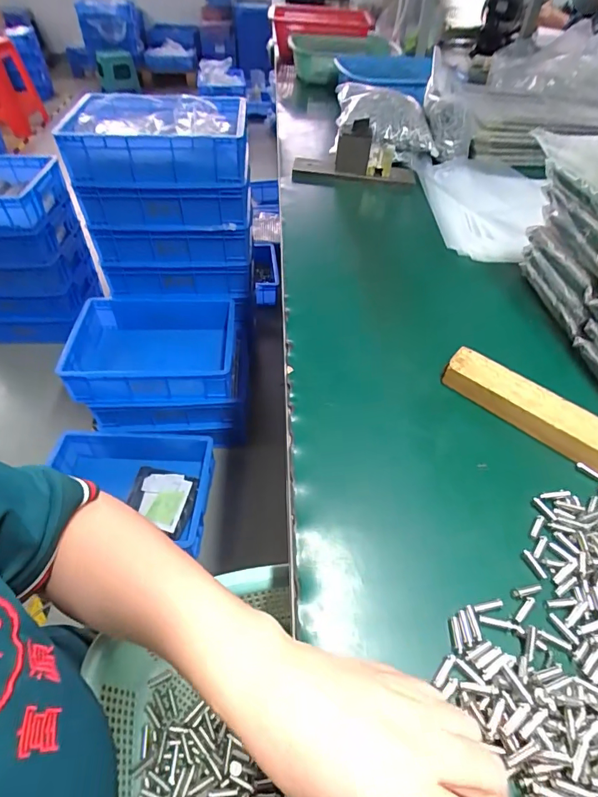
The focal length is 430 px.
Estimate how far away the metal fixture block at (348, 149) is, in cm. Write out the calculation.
Opposite edges: (291, 170), (413, 173)
True span ≈ 20.7 cm
Span in pixels = sqrt((413 - 291)^2 + (173 - 170)^2) = 122 px
Distance from the camera = focal length * true span / span in pixels = 430 * 20.7 / 122 = 73.0 cm
